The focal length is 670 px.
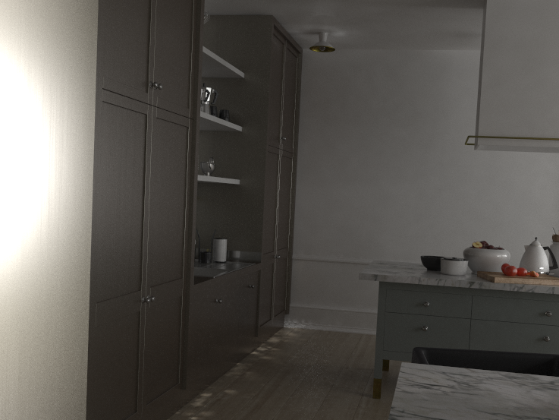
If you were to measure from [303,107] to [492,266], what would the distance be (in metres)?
2.48

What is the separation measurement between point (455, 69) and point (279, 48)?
148 centimetres

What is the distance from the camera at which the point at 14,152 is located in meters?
2.50

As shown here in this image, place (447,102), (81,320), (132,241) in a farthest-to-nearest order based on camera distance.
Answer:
(447,102)
(132,241)
(81,320)

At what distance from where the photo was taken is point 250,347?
476 centimetres

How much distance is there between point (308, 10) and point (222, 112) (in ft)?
2.93

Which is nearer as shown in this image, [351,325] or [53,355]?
[53,355]

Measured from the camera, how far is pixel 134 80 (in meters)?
2.79

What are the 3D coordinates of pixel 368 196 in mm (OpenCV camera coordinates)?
(747, -114, 5638)

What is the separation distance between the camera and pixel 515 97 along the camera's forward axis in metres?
3.85

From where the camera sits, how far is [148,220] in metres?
2.95

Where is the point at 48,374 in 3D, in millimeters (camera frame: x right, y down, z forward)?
(-846, 605, 2486)

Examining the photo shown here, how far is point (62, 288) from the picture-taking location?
247cm

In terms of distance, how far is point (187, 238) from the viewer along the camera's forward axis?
11.2 feet

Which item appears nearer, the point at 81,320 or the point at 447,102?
the point at 81,320

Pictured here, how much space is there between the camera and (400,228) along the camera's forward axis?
5576 mm

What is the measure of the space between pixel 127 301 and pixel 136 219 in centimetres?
34

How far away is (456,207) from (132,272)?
11.0 feet

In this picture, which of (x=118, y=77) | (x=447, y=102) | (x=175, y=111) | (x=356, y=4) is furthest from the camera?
(x=447, y=102)

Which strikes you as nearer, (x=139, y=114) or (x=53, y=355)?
(x=53, y=355)

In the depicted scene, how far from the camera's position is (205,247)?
486 centimetres

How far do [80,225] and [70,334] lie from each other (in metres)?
0.40

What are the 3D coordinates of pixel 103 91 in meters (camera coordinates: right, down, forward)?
(-0.65, -0.43, 2.53)
